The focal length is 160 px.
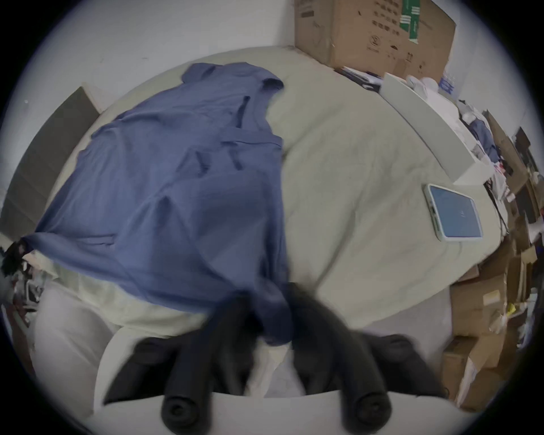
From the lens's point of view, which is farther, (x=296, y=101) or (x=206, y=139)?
(x=296, y=101)

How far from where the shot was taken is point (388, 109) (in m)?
0.22

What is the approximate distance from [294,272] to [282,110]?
0.21 meters

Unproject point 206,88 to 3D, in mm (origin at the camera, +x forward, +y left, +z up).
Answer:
(252, 137, 275)

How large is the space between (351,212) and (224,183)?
0.12 meters

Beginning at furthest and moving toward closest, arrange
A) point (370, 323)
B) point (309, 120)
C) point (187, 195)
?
point (309, 120)
point (187, 195)
point (370, 323)

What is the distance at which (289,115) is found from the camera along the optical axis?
0.19 meters

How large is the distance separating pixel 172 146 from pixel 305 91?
240mm

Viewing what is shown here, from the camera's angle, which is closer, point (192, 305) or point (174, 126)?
point (192, 305)

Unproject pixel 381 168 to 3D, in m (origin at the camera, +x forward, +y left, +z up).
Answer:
(0.152, -0.126, 0.057)

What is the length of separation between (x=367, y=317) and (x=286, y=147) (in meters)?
0.18

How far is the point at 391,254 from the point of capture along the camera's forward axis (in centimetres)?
11.4

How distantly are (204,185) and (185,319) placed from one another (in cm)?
12.0

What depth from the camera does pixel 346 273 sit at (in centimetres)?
11.0

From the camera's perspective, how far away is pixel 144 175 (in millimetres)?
158

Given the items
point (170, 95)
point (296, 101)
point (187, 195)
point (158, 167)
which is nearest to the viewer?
point (187, 195)

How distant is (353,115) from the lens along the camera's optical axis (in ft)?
0.65

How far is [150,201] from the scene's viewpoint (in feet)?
0.45

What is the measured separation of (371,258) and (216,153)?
7.11 inches

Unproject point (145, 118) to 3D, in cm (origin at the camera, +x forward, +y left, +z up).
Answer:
(20.8, 24.2, 19.1)

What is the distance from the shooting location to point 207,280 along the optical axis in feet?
0.36

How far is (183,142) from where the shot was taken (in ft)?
0.56

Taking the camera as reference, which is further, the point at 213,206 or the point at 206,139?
the point at 206,139
